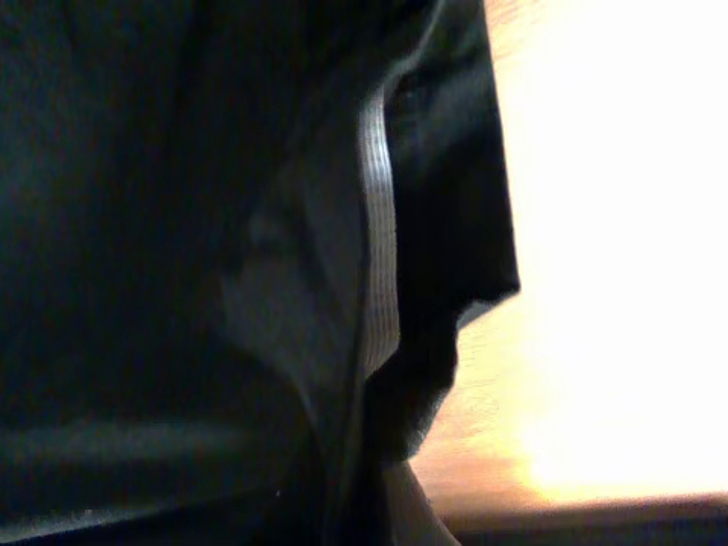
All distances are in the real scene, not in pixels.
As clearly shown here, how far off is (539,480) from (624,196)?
6.14 inches

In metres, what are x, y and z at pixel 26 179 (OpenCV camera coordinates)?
(-0.123, -0.034, 0.174)

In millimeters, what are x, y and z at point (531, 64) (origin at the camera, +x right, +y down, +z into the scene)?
(43, -54, 127)

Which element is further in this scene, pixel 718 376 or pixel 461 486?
pixel 461 486

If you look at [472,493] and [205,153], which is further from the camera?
[472,493]

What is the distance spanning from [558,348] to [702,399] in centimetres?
6.5

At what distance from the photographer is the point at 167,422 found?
225 millimetres

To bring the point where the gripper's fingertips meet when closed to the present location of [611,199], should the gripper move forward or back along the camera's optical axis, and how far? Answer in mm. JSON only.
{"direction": "forward", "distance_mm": 53}

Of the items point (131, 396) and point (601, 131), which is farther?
point (131, 396)

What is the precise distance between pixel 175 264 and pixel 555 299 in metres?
0.14

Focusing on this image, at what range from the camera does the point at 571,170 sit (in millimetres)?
143

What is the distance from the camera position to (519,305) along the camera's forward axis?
176 millimetres

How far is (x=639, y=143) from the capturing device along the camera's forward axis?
137 mm

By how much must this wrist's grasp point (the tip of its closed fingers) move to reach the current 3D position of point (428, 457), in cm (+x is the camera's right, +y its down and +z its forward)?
(3.4, 5.4, 14.3)

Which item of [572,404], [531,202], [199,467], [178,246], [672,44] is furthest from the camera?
[199,467]

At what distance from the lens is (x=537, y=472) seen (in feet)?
0.78

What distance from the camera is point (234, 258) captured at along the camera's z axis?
0.18m

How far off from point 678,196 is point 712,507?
18.3 cm

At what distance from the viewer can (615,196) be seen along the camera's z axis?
14.7 cm

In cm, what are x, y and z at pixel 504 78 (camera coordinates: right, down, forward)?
(3.7, -5.1, 13.0)

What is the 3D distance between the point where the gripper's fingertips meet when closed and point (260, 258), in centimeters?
10.4

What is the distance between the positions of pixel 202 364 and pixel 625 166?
174 mm

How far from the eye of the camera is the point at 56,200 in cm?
17.7

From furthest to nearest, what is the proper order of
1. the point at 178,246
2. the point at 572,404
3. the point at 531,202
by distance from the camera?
the point at 572,404 > the point at 178,246 > the point at 531,202

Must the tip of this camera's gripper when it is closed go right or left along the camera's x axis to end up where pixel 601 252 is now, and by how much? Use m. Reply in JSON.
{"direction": "right", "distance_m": 0.079}

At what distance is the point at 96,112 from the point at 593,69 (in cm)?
15.0

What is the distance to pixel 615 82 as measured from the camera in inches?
5.02
